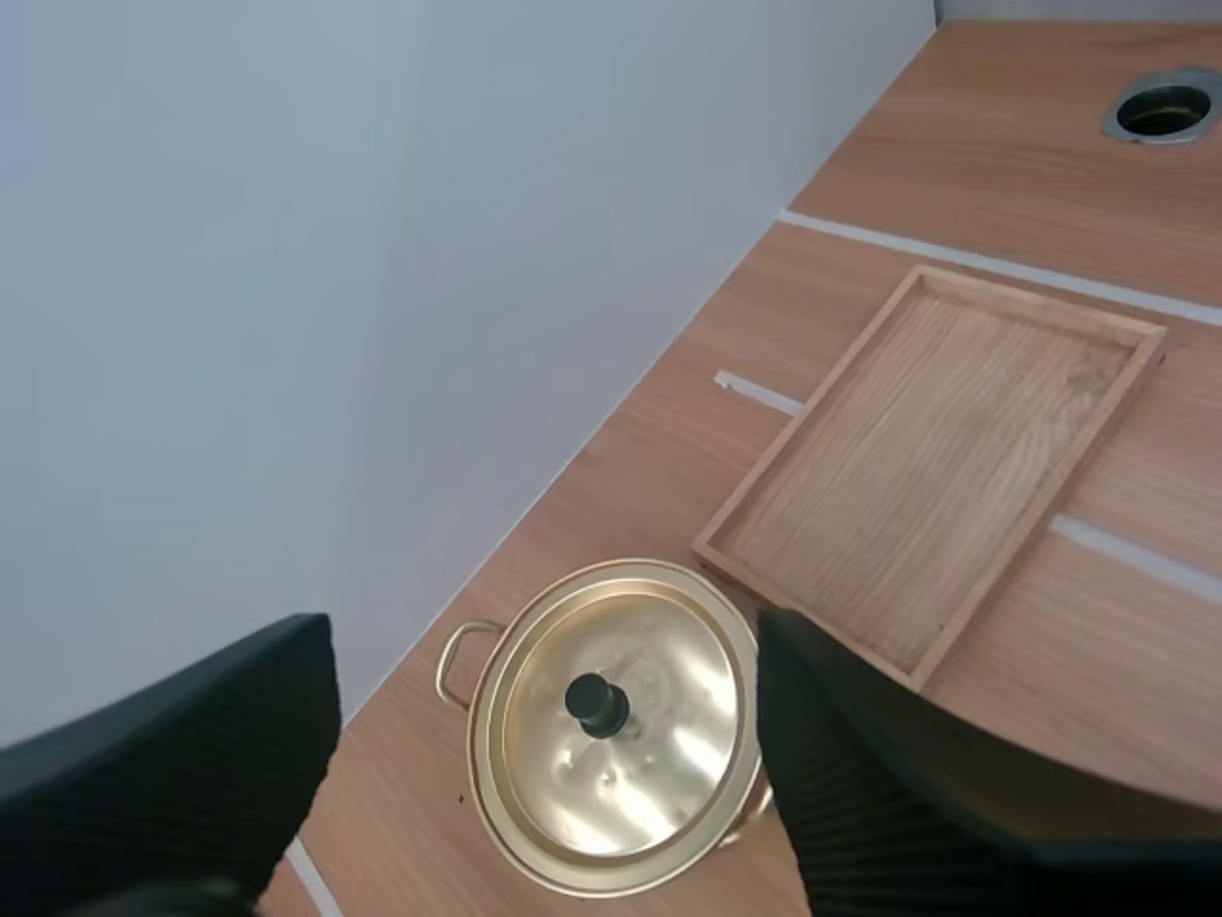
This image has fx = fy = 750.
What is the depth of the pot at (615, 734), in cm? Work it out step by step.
True size ~ 14.7 cm
Opposite edges: (552, 585), (683, 870)
Size in pixels = sqrt((683 - 552)**2 + (870 - 585)**2) = 314 px
Distance from the camera = focal length * true size / size in pixels = 750 * 14.7 / 314 = 35.1 cm
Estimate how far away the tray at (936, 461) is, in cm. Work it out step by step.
True size ~ 14.6 cm
Opposite edges: (832, 369), (1041, 523)
Size in pixels = sqrt((1041 - 832)**2 + (523 - 369)**2) = 260 px
Distance from the camera = focal length * true size / size in pixels = 750 * 14.6 / 260 = 42.1 cm
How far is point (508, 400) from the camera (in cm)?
49.6
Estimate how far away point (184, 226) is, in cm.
30.8
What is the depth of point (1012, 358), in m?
0.439
